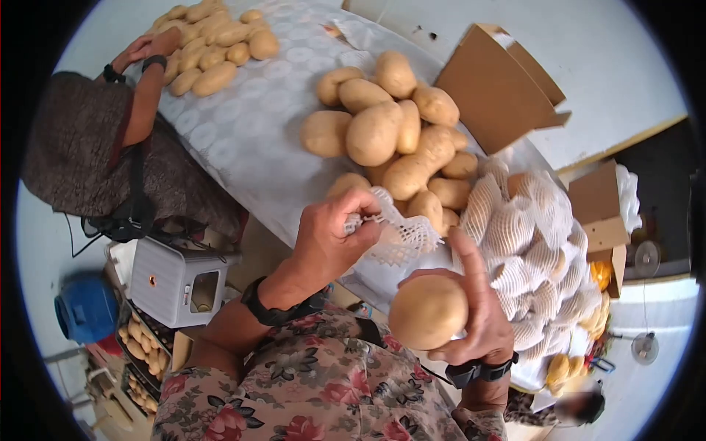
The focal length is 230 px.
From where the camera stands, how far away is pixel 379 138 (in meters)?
0.328

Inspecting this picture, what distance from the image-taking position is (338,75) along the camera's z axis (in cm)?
39.4

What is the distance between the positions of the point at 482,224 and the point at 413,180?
6.28 inches

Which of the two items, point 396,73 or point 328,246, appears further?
point 396,73

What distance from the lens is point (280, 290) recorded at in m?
0.217

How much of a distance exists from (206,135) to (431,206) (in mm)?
501

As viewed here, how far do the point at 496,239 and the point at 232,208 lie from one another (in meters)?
0.898

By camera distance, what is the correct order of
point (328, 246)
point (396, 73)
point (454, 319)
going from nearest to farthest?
point (454, 319), point (328, 246), point (396, 73)

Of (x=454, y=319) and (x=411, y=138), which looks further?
(x=411, y=138)

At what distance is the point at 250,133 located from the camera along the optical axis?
0.414 meters

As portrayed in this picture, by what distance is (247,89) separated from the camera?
0.428 m

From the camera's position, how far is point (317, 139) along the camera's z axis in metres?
0.378

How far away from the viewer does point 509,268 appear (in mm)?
328

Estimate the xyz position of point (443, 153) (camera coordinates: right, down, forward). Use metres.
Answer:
(0.160, -0.144, 0.405)

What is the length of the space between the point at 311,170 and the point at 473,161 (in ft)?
1.138

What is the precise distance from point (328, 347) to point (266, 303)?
9.5 cm

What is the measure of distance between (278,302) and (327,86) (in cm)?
41.5

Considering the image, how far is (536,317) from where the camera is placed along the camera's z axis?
1.330 ft

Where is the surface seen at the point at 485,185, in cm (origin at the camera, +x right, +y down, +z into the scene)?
(24.7, -8.3, 39.5)

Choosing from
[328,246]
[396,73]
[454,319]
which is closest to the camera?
[454,319]

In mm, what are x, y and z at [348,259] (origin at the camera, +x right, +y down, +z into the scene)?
(-12, 31, 217)

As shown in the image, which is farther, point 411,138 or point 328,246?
point 411,138

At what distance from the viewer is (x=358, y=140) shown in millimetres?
333
